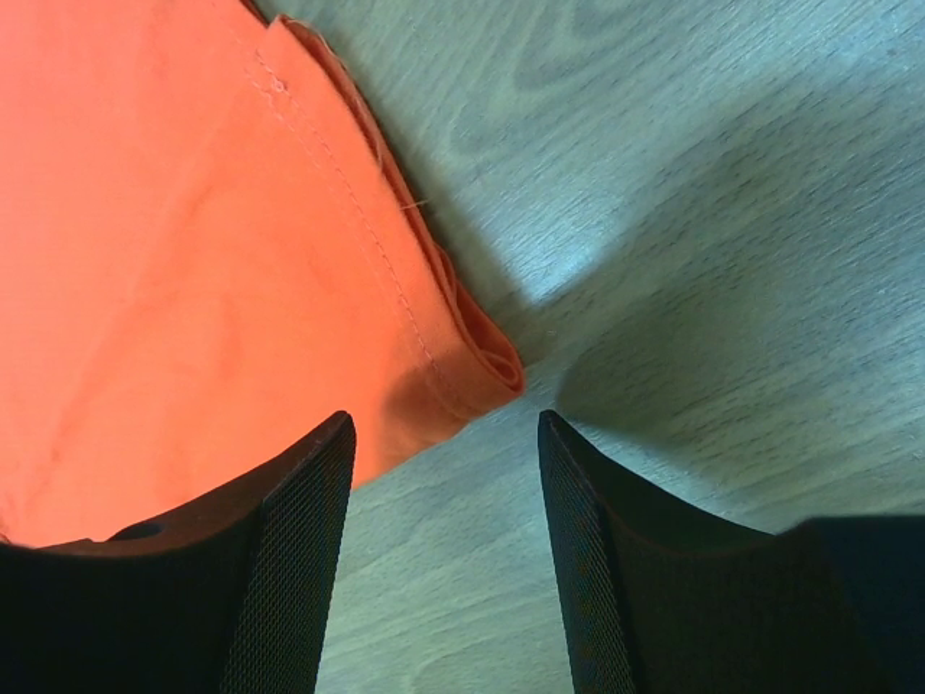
Can you see if the orange cloth seen at column 226, row 275 is left of the fingertips? Reply YES or NO.

YES.

